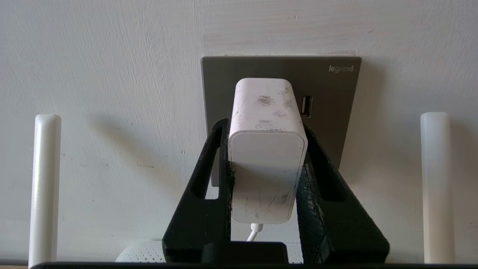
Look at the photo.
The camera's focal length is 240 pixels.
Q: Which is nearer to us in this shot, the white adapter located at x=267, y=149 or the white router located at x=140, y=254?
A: Going with the white adapter.
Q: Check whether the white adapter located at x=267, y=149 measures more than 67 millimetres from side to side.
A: no
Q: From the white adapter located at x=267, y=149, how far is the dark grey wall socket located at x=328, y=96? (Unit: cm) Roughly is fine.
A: That's roughly 6 centimetres.
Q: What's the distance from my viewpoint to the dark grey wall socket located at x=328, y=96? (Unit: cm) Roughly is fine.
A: The depth is 13 centimetres.
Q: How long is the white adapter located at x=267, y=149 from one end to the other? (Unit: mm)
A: It comes to about 70 millimetres.
